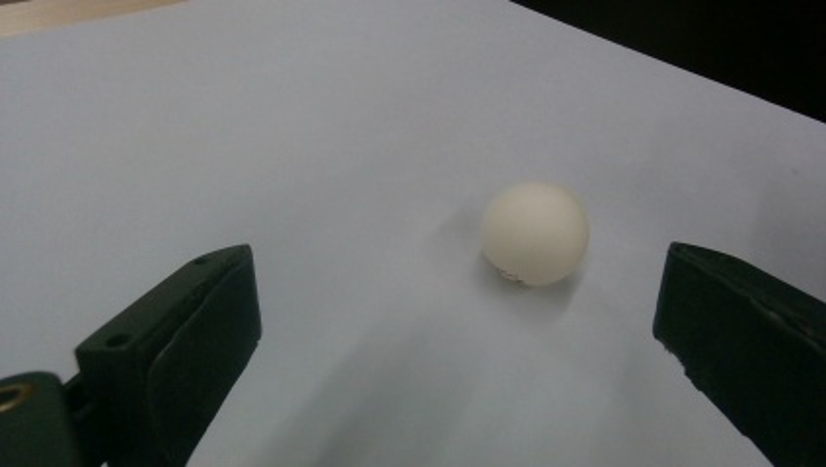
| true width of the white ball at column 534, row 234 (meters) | 0.04 |
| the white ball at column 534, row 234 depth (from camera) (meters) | 0.15 |
